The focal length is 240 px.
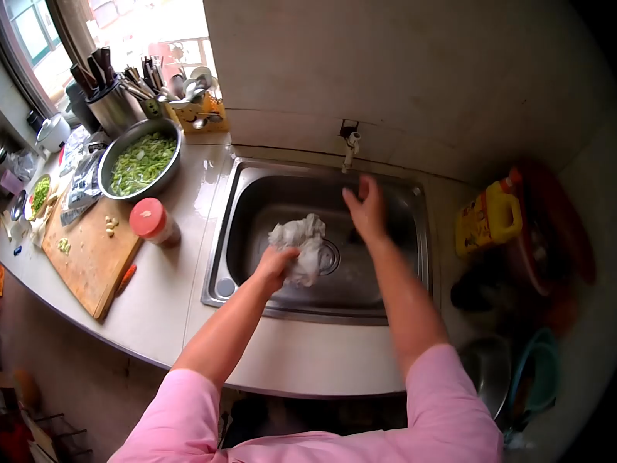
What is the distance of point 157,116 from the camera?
513 millimetres

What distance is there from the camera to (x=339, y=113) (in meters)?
0.485

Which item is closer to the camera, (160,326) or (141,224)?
(141,224)

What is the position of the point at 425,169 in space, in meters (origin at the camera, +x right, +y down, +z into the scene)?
(0.359, -0.183, 0.636)

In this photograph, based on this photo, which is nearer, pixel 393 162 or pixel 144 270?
pixel 144 270

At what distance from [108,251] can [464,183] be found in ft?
3.627

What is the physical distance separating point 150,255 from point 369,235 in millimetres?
481

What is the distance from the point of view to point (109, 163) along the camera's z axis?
1.550 feet

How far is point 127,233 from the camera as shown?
460 millimetres

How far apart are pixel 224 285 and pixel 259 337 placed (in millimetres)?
136

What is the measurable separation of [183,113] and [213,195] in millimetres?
263

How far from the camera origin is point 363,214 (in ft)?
1.277

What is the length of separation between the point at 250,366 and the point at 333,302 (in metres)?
0.293

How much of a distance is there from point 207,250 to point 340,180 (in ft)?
1.376

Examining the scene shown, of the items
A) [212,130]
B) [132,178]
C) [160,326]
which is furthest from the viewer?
[212,130]

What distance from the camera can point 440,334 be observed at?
28.5 centimetres

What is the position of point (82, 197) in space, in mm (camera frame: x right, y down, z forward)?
(-632, -92, 434)

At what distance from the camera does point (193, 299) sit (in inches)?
17.82

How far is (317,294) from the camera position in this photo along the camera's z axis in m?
0.654

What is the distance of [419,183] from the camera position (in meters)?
0.643

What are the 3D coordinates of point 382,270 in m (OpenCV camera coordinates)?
(0.113, 0.059, 0.346)

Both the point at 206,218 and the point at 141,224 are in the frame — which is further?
the point at 206,218

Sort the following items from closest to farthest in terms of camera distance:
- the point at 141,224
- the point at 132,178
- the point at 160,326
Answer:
the point at 141,224 < the point at 160,326 < the point at 132,178
